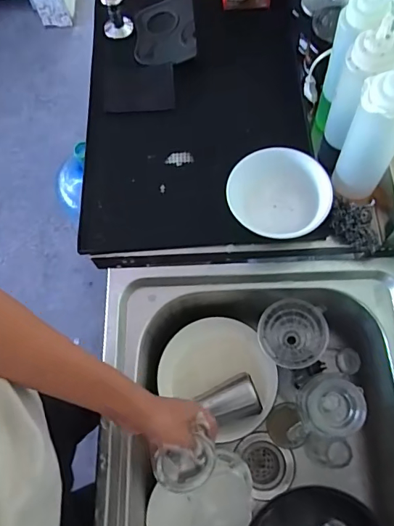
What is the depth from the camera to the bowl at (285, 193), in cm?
69.3
